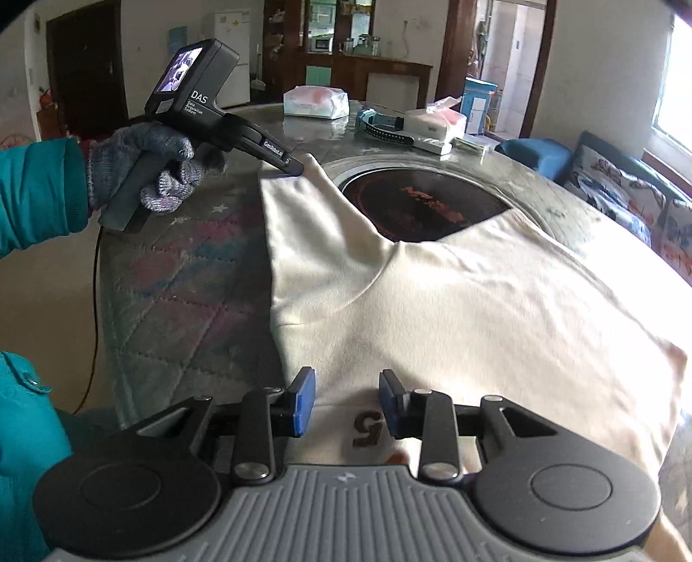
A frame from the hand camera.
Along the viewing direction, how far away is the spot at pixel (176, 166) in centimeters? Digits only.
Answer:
22.4
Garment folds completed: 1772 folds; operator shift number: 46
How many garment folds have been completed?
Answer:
1772 folds have been completed.
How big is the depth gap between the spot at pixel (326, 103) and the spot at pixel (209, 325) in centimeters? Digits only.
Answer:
37.4
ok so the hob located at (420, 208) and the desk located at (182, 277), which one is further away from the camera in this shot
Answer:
hob
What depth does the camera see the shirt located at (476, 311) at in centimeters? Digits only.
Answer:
22.5
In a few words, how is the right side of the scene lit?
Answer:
Brightly, by daylight from a window
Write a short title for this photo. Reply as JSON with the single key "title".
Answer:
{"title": "Handling a Cream Garment on a Round-Cornered Table"}
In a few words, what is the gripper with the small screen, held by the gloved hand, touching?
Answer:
A corner of the cream garment
